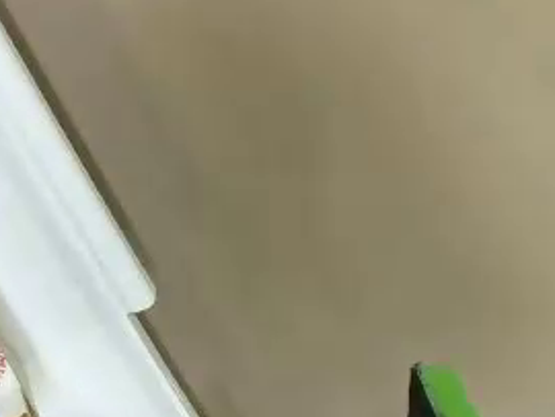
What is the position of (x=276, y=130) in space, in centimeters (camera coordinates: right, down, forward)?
(0.0, -2.7, 25.7)

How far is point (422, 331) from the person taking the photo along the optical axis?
30.9cm

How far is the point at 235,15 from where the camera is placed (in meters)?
0.238

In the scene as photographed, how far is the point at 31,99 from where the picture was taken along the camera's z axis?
0.225m

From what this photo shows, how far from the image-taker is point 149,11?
0.755 ft

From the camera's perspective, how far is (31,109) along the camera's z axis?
0.745 ft

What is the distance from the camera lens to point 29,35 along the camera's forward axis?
0.224 meters

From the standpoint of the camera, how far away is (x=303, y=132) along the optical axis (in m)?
0.260

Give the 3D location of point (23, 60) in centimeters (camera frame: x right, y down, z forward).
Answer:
(-8.1, -4.8, 22.7)

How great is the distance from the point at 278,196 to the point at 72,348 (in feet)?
0.325

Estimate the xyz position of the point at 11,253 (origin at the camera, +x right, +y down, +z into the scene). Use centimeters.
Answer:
(-9.5, 1.7, 25.7)

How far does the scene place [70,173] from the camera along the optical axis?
239mm

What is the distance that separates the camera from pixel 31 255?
0.847 feet
